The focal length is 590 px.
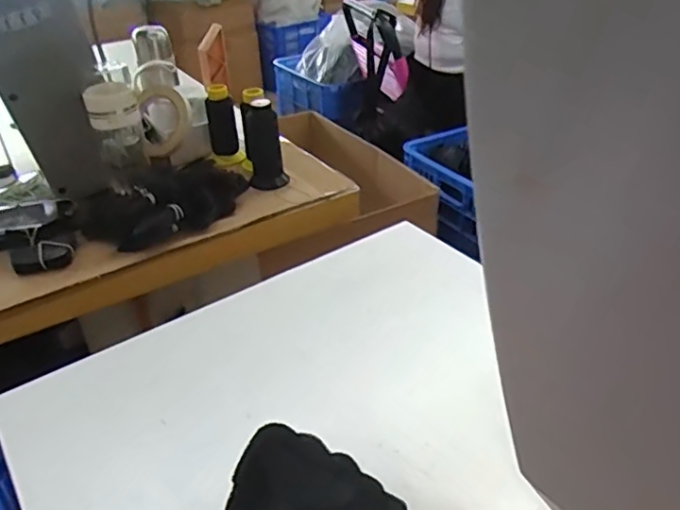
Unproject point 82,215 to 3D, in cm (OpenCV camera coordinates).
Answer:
(-34.1, -5.2, 76.9)

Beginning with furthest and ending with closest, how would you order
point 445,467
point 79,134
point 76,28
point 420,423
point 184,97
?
point 184,97, point 79,134, point 76,28, point 420,423, point 445,467

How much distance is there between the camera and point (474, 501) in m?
0.46

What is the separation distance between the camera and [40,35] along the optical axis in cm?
67.0

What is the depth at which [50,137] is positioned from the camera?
779mm

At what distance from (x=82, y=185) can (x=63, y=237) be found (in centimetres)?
11.3

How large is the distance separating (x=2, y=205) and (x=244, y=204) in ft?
1.19

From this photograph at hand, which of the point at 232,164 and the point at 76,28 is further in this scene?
the point at 232,164

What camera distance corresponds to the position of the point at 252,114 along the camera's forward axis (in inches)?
32.97

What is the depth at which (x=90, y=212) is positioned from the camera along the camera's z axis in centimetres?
76.6

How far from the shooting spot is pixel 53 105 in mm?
738

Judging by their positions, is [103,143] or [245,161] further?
[245,161]

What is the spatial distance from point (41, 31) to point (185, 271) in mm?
326

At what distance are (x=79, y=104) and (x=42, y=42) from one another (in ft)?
0.27

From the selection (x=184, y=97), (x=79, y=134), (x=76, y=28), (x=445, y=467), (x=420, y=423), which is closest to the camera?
(x=445, y=467)

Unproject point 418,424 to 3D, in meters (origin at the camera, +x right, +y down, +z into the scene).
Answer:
(0.075, 0.162, 0.559)

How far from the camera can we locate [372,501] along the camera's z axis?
0.39 metres

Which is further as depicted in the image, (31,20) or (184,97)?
(184,97)

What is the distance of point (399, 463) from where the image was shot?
48.8 cm

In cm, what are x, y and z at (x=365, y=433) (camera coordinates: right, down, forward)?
(2.4, 16.8, 55.0)

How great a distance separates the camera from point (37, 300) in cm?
66.1

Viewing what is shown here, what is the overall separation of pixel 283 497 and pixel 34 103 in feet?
1.99

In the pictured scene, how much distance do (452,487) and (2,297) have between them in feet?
1.72
